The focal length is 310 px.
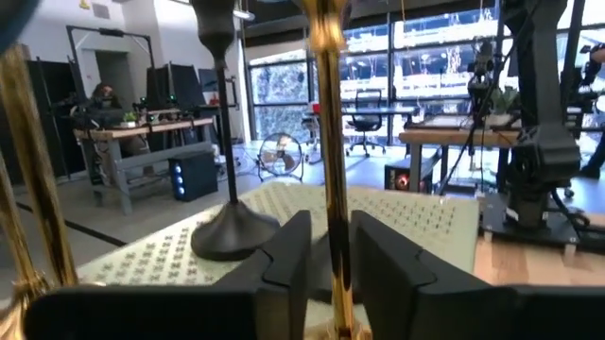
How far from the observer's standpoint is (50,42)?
12.494 feet

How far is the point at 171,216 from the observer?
3252 millimetres

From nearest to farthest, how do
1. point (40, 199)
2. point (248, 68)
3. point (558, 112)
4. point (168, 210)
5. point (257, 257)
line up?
1. point (257, 257)
2. point (40, 199)
3. point (558, 112)
4. point (168, 210)
5. point (248, 68)

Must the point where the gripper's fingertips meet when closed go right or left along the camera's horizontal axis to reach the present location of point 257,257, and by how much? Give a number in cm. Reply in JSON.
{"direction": "left", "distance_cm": 2.1}

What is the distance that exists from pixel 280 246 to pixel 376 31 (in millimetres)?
4967

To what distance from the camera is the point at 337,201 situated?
86 mm

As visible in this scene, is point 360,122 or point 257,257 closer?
point 257,257

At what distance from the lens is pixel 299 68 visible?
501.9 cm

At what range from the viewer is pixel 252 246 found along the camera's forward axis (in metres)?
0.215

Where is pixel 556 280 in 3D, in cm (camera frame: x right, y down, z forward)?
(34.3, 14.6, 41.2)

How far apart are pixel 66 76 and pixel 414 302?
505.2 centimetres

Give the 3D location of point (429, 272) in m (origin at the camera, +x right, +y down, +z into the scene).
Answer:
(0.026, 0.021, 0.063)

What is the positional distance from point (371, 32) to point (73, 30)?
13.129ft

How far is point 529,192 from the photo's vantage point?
1.630ft

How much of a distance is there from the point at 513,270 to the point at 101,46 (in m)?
5.166

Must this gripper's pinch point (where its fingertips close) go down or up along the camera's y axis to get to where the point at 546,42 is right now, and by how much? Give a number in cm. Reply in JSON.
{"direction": "up", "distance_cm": 22.2}

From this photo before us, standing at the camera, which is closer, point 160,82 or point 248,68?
point 160,82

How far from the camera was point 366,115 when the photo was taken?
440.0 cm

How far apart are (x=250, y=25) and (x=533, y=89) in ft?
18.047

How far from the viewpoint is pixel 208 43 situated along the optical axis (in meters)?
0.203

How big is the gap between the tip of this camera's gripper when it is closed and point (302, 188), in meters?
0.254

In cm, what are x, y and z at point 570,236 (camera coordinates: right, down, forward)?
(41.7, 10.0, 47.5)

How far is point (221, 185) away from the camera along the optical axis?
13.366 feet

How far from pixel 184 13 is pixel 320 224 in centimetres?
546.8

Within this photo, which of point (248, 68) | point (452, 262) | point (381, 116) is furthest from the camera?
point (248, 68)

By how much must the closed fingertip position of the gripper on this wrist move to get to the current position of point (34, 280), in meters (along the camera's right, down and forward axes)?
(-0.135, 0.031, 0.031)

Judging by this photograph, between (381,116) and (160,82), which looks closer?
(160,82)
